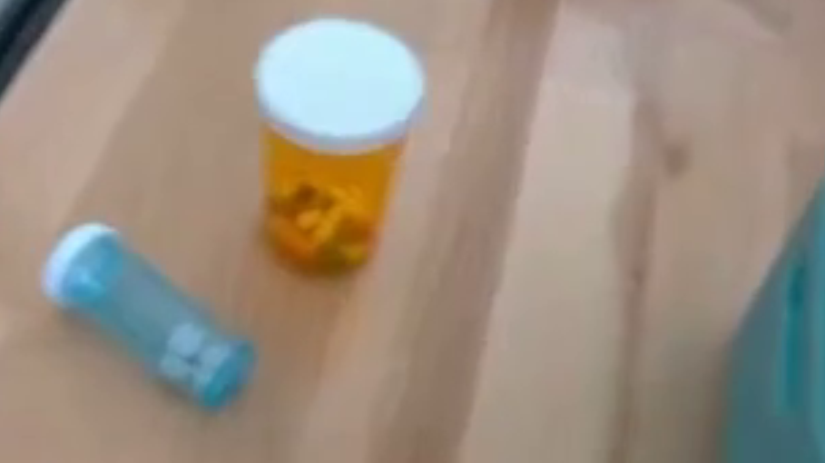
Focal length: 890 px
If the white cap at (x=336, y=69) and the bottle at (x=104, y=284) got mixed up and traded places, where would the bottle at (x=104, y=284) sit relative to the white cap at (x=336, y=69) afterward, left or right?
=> right
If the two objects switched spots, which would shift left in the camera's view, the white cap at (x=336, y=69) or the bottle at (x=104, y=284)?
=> the white cap
